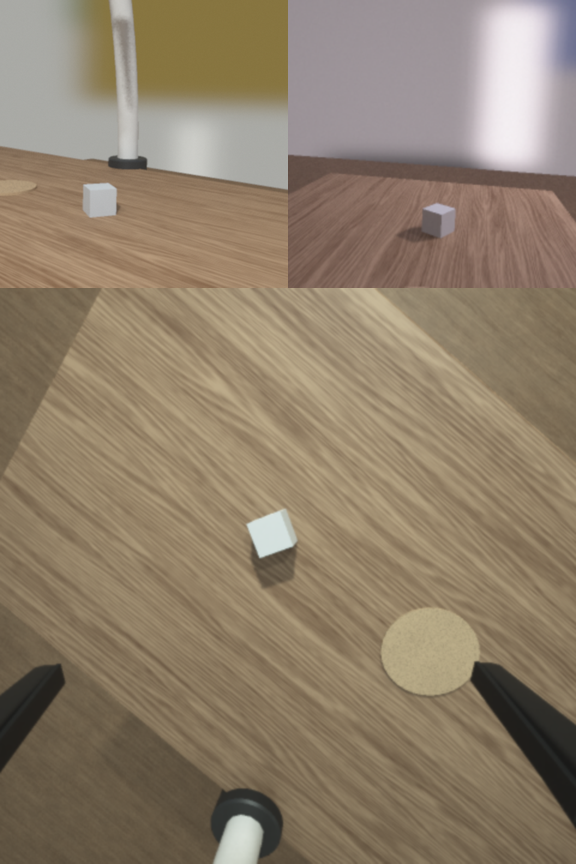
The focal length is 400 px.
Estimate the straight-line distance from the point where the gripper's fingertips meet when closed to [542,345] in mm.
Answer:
1365

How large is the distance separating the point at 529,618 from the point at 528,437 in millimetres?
170

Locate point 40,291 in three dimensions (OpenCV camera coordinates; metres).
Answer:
(-0.788, -0.906, 1.249)

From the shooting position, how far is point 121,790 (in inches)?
66.46

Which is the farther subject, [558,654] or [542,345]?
[542,345]

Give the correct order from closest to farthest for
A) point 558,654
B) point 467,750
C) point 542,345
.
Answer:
point 558,654 < point 467,750 < point 542,345

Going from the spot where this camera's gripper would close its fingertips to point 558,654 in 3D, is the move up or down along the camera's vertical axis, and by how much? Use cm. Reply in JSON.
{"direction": "down", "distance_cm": 5.3}

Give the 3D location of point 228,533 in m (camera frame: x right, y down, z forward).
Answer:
(-0.064, -0.045, 0.426)

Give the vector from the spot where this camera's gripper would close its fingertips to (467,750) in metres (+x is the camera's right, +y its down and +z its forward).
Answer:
(0.200, 0.165, 0.342)

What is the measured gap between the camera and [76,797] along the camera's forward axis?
5.702 ft

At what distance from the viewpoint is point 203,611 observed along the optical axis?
452mm

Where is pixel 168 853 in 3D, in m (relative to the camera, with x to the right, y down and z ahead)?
(-0.521, 1.210, 1.733)

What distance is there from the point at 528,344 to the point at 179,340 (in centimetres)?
110.7

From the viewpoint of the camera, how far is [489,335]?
1.11 metres

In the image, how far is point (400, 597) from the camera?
415 millimetres

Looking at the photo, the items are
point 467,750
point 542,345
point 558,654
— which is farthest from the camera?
point 542,345

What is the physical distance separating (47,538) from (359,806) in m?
0.48

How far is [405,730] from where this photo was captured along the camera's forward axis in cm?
45.0

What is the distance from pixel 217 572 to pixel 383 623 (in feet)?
0.61

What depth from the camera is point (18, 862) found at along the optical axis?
6.217 feet

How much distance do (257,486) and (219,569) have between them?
99 mm

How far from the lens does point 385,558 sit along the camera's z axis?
40.8cm

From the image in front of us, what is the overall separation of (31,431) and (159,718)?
363mm

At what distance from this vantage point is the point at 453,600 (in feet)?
1.34

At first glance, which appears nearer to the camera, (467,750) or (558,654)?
(558,654)
